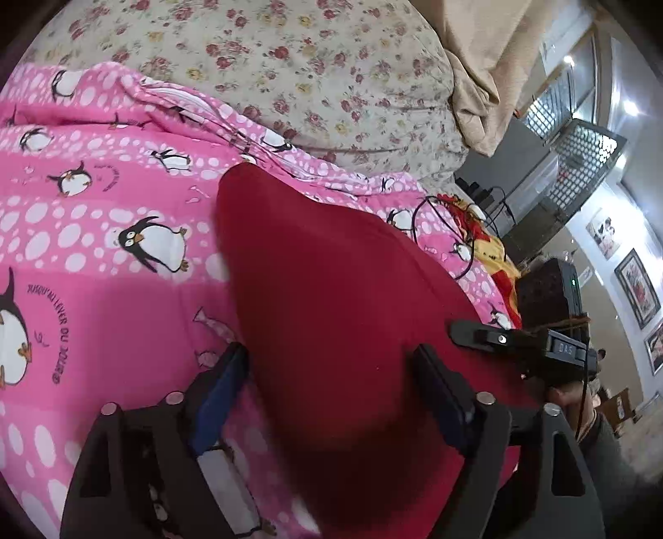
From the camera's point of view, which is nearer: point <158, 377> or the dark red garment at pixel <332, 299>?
point <158, 377>
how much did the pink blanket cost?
i can't tell its price from the photo.
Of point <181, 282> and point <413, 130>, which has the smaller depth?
point <181, 282>
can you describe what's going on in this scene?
black gripper jaws are positioned around a dark red piece of fabric lying on a pink blanket printed with penguins. behind it are a floral cover and a beige cloth, and a hand is holding some black equipment on the right. further back there's a white wall with framed pictures and a dark lattice panel.
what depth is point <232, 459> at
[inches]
3.0
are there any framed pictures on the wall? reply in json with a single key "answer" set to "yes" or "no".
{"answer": "yes"}
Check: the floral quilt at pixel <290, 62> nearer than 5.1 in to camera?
no
